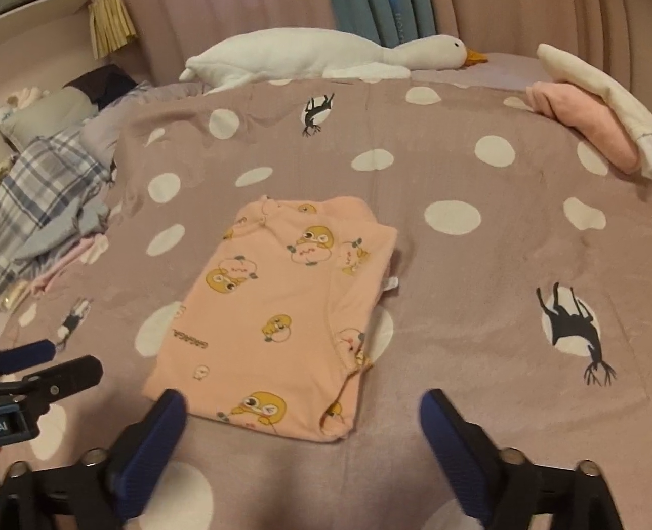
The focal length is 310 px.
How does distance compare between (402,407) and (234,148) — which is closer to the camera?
(402,407)

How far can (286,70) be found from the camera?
0.595 metres

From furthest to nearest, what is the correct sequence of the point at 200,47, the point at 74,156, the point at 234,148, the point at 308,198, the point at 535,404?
1. the point at 200,47
2. the point at 74,156
3. the point at 234,148
4. the point at 308,198
5. the point at 535,404

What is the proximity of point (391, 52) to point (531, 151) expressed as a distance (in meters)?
0.523

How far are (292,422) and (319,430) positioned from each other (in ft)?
0.062

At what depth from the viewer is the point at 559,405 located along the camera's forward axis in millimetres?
143

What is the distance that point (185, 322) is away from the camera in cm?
25.9

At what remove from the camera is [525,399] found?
157mm

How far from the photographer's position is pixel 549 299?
0.206 meters

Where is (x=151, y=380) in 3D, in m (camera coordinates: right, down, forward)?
(-0.152, 0.098, 0.225)

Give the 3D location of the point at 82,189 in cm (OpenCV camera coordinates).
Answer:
(-71.8, -25.6, 69.9)

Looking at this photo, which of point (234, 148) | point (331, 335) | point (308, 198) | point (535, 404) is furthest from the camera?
point (234, 148)

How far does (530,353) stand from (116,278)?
487 millimetres

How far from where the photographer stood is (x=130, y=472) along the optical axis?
5.3 centimetres

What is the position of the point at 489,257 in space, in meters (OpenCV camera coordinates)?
(0.150, -0.011, 0.257)

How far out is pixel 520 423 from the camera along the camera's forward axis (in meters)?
0.147

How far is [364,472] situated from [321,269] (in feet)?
0.560

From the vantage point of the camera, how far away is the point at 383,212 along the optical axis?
356 millimetres

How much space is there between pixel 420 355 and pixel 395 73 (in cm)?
64.0

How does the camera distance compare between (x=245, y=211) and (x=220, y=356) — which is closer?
(x=220, y=356)

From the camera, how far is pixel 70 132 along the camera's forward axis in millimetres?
747

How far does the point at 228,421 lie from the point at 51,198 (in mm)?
857

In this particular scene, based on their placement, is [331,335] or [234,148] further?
[234,148]
